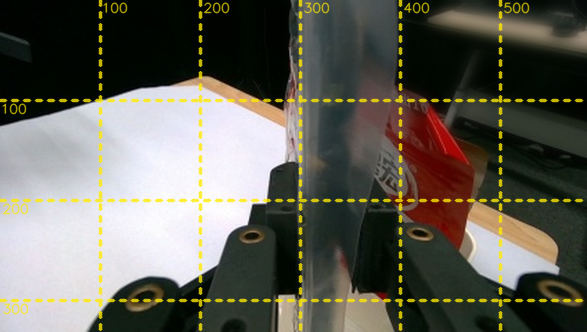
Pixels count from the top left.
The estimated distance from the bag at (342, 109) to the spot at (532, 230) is 498 mm.
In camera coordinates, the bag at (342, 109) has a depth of 57 mm.
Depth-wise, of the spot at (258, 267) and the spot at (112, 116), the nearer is the spot at (258, 267).
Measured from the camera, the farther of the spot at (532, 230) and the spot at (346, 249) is the spot at (532, 230).
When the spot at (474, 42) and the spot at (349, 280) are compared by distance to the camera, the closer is the spot at (349, 280).
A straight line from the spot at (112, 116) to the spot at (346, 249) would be 614 mm long.
